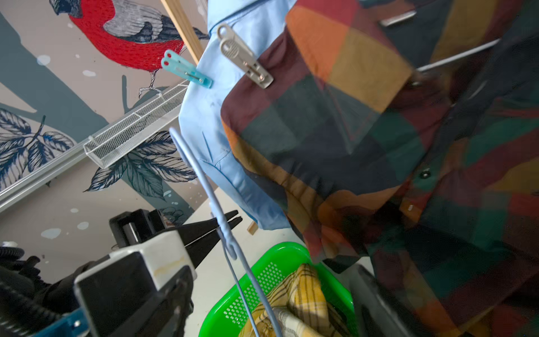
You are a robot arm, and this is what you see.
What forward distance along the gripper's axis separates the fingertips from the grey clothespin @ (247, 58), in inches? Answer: 4.1 inches
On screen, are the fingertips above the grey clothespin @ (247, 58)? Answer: no
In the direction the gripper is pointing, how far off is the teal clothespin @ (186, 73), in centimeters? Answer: 18.0 centimeters
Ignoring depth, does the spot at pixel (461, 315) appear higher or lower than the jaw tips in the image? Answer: lower
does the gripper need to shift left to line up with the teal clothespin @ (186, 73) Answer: yes
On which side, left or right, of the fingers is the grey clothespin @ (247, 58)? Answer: left
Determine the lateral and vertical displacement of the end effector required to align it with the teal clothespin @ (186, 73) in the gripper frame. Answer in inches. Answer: 4.0 inches left and 3.2 inches up
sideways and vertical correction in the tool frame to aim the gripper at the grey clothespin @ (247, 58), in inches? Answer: 0.8 inches left and 3.6 inches up
